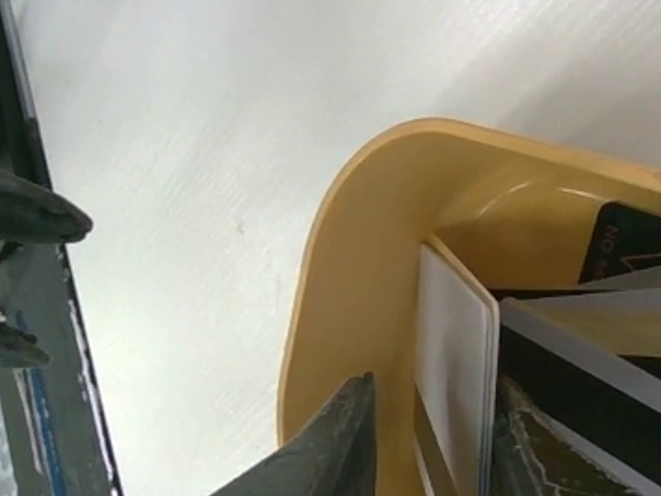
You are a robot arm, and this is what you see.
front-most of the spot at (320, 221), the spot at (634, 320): The spot at (634, 320).
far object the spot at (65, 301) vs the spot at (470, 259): The spot at (65, 301).
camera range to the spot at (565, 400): 16.0 cm.
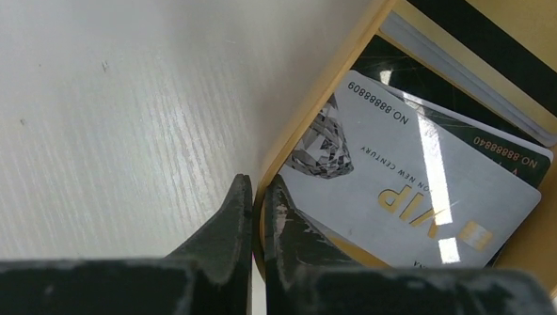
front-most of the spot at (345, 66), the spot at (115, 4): The spot at (345, 66).
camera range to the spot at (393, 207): 14.9 cm.
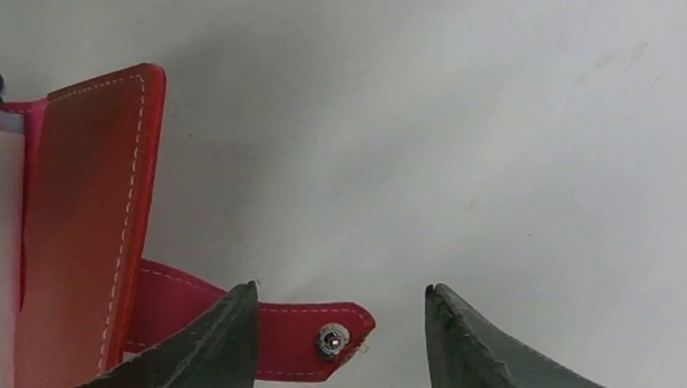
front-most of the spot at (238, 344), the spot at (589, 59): The spot at (238, 344).
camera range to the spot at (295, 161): 19.4 cm.
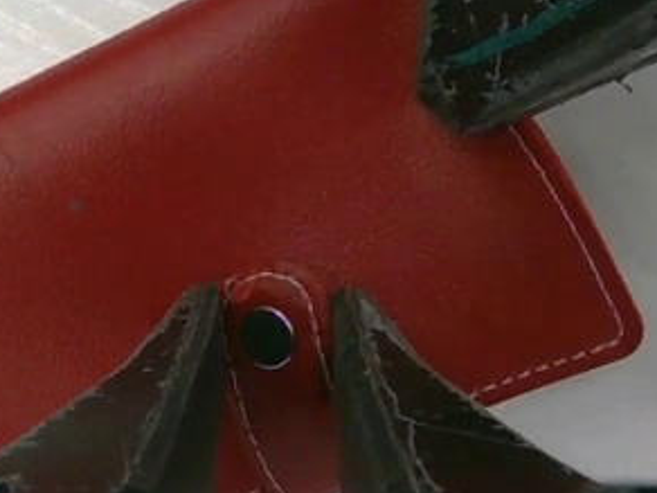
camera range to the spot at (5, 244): 14.2 cm.
